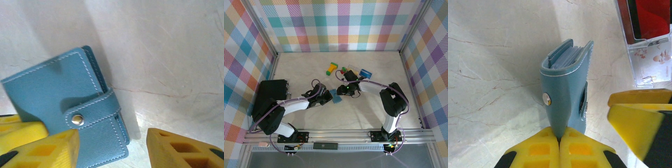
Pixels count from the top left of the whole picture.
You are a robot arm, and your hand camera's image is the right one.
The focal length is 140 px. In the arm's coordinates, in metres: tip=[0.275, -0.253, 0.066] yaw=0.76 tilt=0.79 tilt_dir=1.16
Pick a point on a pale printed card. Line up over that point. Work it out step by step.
Pale printed card: at (652, 66)
Where the gripper would land: (524, 116)
Offset right in the image ≈ 0.233 m
Offset up in the image ≈ 0.039 m
Image right, in the arm's axes = (cos(yaw), sin(yaw)) = (cos(0.76), sin(0.76)) = (0.725, 0.689)
Image up, in the arm's axes = (-sin(yaw), cos(yaw)) = (-0.689, 0.725)
Move = offset right × image right + offset up × image up = 0.233 × (0.725, 0.689) + 0.039 × (-0.689, 0.725) = (0.142, 0.189) m
Goal = tip + move = (0.275, -0.253) + (0.142, 0.189) = (0.417, -0.064) m
Distance to move = √(0.142² + 0.189²) = 0.236 m
Lined up before moving (within 0.02 m)? 0.236 ≥ 0.02, so no
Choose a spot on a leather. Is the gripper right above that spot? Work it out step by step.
Leather: at (565, 87)
Where the gripper would land: (524, 116)
Offset right in the image ≈ -0.006 m (measured in the arm's xy plane; from this camera angle, the point appears right of the landing spot)
Offset up in the image ≈ 0.036 m
Image right, in the arm's axes = (cos(yaw), sin(yaw)) = (cos(0.76), sin(0.76)) = (0.725, 0.689)
Image up, in the arm's axes = (-sin(yaw), cos(yaw)) = (-0.689, 0.725)
Move = offset right × image right + offset up × image up = -0.006 × (0.725, 0.689) + 0.036 × (-0.689, 0.725) = (-0.029, 0.022) m
Goal = tip + move = (0.275, -0.253) + (-0.029, 0.022) = (0.246, -0.231) m
Distance to move = √((-0.029)² + 0.022²) = 0.036 m
Lined up (within 0.02 m)? 0.036 ≥ 0.02, so no
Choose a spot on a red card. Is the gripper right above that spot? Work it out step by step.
Red card: at (649, 17)
Where the gripper would land: (524, 116)
Offset right in the image ≈ 0.175 m
Offset up in the image ≈ 0.109 m
Image right, in the arm's axes = (cos(yaw), sin(yaw)) = (cos(0.76), sin(0.76)) = (0.725, 0.689)
Image up, in the arm's axes = (-sin(yaw), cos(yaw)) = (-0.689, 0.725)
Move = offset right × image right + offset up × image up = 0.175 × (0.725, 0.689) + 0.109 × (-0.689, 0.725) = (0.052, 0.200) m
Goal = tip + move = (0.275, -0.253) + (0.052, 0.200) = (0.327, -0.053) m
Distance to move = √(0.052² + 0.200²) = 0.207 m
Lined up (within 0.02 m)? 0.207 ≥ 0.02, so no
